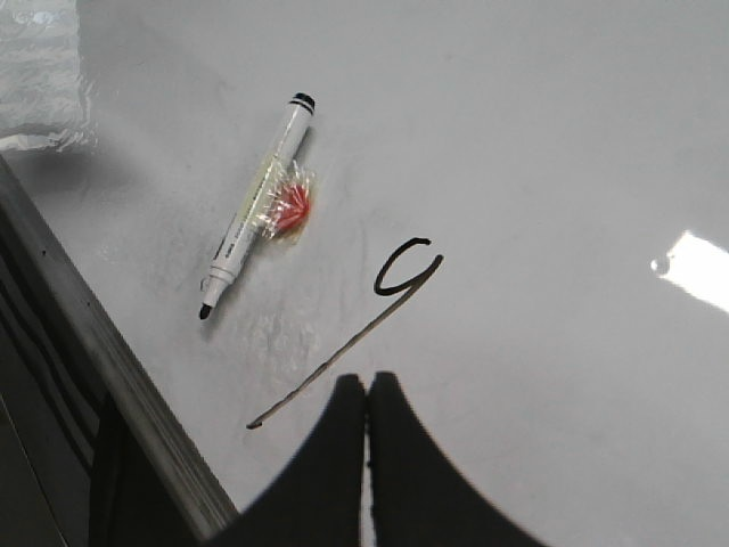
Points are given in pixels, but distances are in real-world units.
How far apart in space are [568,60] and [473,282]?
0.134m

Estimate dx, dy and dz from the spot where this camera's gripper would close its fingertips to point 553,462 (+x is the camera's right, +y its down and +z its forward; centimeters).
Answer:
(7.1, 4.7, 10.3)

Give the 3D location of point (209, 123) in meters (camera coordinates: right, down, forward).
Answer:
(-0.109, -0.094, 0.383)

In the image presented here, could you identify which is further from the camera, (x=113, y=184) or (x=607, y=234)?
(x=113, y=184)

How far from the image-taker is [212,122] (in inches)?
15.04

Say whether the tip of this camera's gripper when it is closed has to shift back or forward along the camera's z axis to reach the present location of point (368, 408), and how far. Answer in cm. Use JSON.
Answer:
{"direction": "back", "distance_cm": 2.3}

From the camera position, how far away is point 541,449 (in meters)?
0.223

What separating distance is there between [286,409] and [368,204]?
0.116 m

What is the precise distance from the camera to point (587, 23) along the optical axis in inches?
12.00

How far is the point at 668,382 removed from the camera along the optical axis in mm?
219

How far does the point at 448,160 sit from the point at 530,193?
49mm

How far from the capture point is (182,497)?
0.259 m

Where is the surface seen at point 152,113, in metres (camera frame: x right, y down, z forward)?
(-0.158, -0.108, 0.410)

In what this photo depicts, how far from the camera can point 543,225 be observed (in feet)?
0.868

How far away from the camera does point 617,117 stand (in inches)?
10.83

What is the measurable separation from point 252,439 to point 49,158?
29.4 centimetres

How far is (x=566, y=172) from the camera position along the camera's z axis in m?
0.272

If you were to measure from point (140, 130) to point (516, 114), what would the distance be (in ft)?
0.874

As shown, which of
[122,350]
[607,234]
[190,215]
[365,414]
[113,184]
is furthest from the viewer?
[113,184]

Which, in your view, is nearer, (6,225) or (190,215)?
(190,215)

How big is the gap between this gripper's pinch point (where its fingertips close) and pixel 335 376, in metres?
0.153

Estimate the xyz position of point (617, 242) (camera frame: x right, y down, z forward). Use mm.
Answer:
(111, -9, 249)

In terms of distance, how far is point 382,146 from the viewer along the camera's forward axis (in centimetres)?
32.1

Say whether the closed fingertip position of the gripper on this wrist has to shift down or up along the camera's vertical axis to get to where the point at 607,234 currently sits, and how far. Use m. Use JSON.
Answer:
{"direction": "up", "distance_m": 0.044}

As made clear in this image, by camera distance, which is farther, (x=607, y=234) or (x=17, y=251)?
(x=17, y=251)

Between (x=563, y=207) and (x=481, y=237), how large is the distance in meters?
0.040

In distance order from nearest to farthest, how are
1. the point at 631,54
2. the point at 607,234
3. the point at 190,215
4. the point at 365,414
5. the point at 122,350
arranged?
the point at 365,414
the point at 607,234
the point at 631,54
the point at 122,350
the point at 190,215
